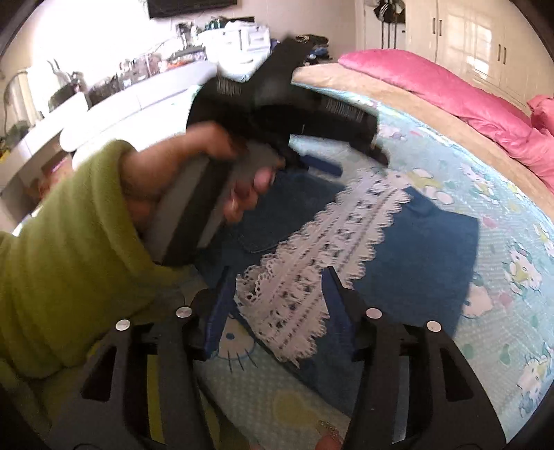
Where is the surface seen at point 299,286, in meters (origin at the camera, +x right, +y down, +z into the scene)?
(0.018, 0.053, 0.166)

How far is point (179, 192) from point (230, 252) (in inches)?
3.50

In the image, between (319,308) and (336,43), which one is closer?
(319,308)

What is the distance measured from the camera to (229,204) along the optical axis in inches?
5.81

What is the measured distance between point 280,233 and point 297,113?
0.378ft

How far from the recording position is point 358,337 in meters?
0.068

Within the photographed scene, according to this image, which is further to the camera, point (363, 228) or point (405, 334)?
point (363, 228)

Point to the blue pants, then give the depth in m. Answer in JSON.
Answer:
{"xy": [422, 249], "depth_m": 0.173}

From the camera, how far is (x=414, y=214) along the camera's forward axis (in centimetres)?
19.9

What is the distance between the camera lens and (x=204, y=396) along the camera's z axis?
12.0cm

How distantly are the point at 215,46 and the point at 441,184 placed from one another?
166.8cm

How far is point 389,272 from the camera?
16.4 cm

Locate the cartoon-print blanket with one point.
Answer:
(485,193)

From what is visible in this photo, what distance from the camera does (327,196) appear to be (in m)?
0.233

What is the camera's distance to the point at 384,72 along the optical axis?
0.776 meters

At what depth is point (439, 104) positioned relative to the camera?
56.4 cm

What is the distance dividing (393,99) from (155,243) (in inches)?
30.99

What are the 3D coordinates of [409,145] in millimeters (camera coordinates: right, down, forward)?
(258, -147, 340)

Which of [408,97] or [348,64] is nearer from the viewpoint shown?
[408,97]
